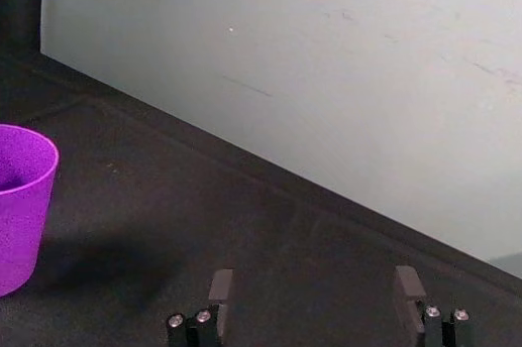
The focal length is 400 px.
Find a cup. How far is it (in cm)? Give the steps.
Location: (10, 159)
Opposite edges: (11, 125), (11, 291)
Apparent span = 291 - 125 = 166 px
True span ≈ 9.4 cm
Distance = focal length · true span / apparent span = 400 · 9.4 / 166 = 22.7 cm
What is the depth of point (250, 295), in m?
0.287
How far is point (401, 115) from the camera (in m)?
0.680
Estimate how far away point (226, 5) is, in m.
0.708
